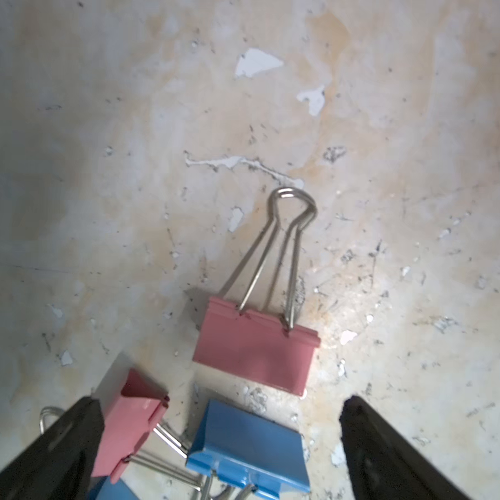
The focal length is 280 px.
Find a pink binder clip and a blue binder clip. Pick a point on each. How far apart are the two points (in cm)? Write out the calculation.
Pink binder clip: pixel (253, 346), depth ≈ 12.1 cm
Blue binder clip: pixel (243, 448), depth ≈ 12.6 cm
Gap across the image ≈ 4.5 cm
Depth gap = 12.6 - 12.1 = 0.5 cm
Straight-line distance = sqrt(gap across the image^2 + depth gap^2) = sqrt(4.5^2 + 0.5^2) = 4.5 cm
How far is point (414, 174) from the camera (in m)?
0.124
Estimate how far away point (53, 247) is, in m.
0.138
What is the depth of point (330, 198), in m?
0.127
